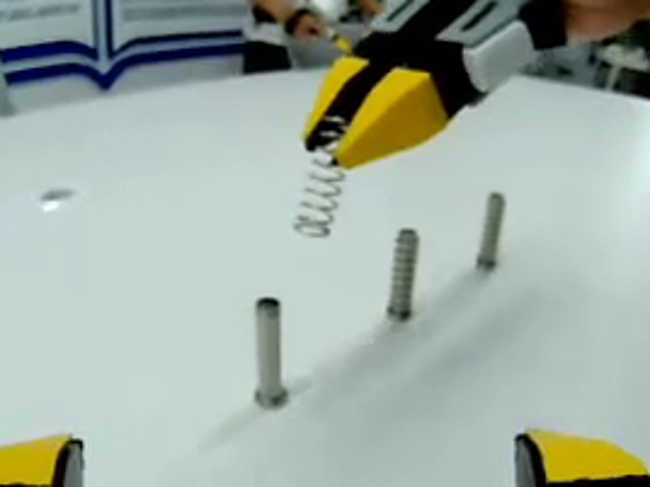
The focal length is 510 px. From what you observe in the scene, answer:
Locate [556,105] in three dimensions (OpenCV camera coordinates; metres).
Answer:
(0.565, -0.322, 1.122)

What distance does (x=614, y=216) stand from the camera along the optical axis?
486 mm

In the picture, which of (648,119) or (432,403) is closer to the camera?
(432,403)

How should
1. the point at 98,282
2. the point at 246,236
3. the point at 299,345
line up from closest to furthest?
the point at 299,345, the point at 98,282, the point at 246,236

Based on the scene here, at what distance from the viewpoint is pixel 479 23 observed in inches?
7.76

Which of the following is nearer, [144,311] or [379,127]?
[379,127]

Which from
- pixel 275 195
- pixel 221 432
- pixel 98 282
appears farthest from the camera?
pixel 275 195

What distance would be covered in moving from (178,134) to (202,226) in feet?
1.164

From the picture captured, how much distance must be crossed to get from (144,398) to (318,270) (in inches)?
6.72

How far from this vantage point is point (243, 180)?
554mm

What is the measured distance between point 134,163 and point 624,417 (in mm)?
575

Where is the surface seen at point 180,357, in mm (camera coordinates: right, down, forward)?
(-81, 66, 280)

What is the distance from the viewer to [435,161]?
63.8cm

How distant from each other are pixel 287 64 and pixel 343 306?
1.425m

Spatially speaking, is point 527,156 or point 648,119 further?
point 648,119

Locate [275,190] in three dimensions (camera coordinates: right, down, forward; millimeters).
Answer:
(-52, -55, 531)

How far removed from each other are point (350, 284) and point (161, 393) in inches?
6.24

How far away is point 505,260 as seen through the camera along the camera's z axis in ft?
1.311

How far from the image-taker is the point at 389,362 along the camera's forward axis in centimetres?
28.4

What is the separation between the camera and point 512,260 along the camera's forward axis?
15.62 inches

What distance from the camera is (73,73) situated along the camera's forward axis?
6.665 feet

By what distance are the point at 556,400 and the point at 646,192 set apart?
44.3 centimetres

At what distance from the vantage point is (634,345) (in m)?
0.290
